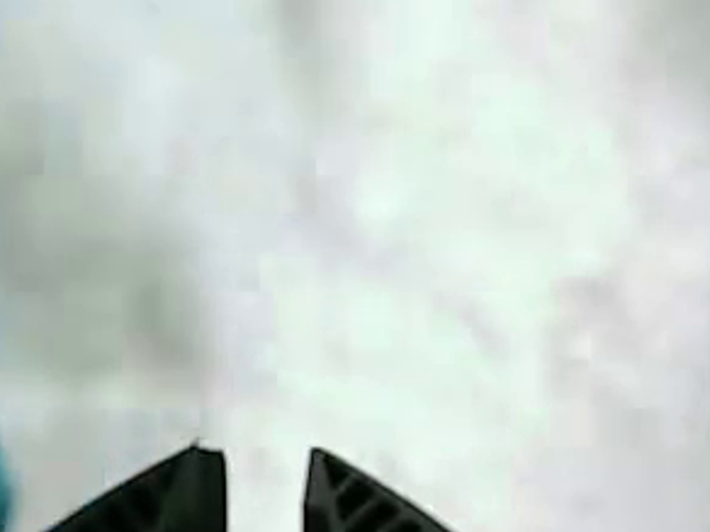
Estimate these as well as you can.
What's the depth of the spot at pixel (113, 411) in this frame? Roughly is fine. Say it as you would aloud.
thirteen centimetres
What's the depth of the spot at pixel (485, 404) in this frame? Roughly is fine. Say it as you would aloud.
fourteen centimetres
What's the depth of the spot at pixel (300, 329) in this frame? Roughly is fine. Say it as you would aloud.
thirteen centimetres
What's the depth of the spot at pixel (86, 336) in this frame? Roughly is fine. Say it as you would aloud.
twelve centimetres
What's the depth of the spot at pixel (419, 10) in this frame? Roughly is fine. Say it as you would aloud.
eleven centimetres
